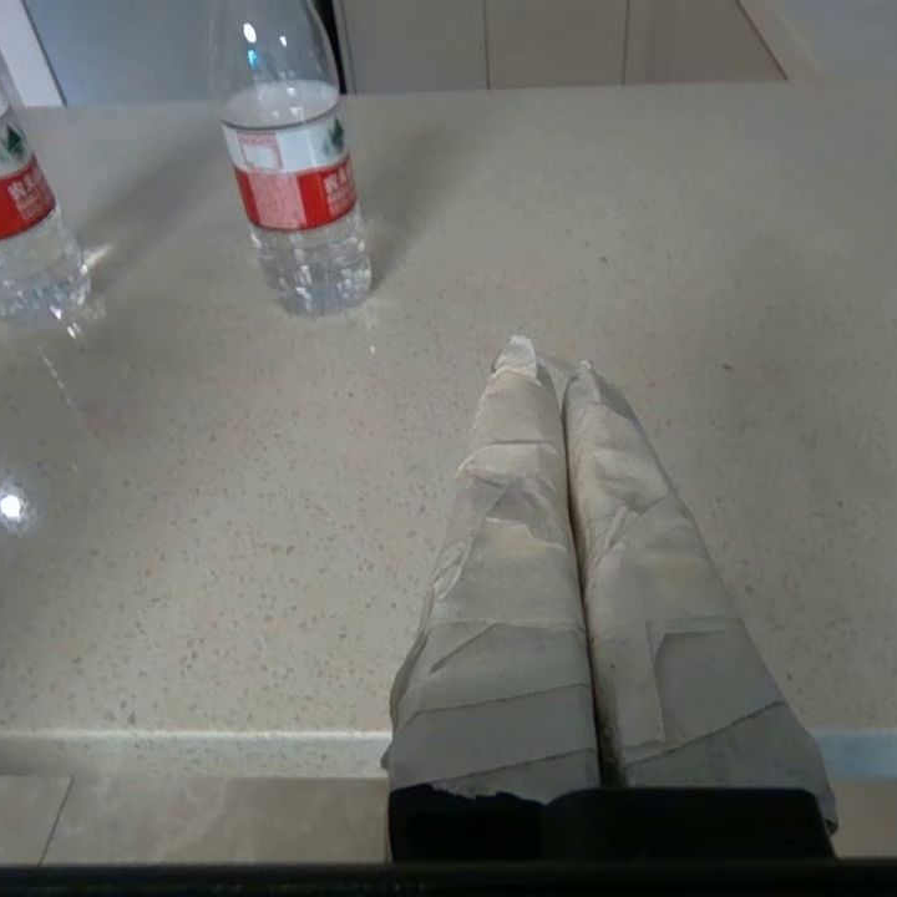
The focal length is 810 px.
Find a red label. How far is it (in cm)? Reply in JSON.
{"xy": [294, 201], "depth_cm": 42.1}
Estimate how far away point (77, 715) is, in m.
0.303
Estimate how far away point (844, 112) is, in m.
0.641
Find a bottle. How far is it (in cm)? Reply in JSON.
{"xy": [272, 66], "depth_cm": 38.7}
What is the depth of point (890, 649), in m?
0.310
